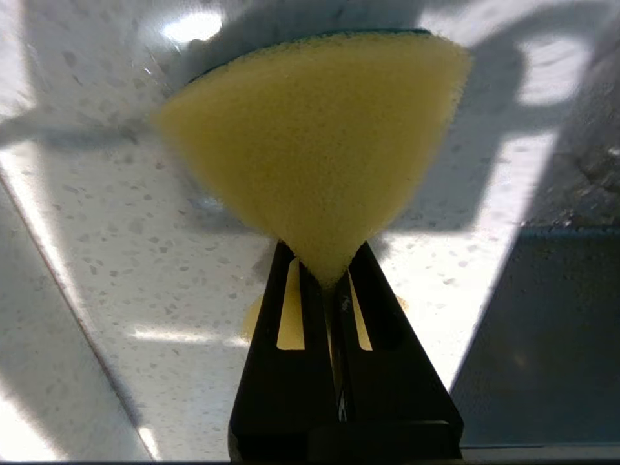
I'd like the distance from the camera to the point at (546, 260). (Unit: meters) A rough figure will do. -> 0.39 m
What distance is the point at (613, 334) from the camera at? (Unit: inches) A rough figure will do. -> 13 in
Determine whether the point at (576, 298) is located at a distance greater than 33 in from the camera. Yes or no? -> no
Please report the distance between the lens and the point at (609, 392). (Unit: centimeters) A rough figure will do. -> 30 cm
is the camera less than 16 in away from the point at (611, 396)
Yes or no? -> yes
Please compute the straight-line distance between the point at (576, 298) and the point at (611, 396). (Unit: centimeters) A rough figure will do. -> 8 cm
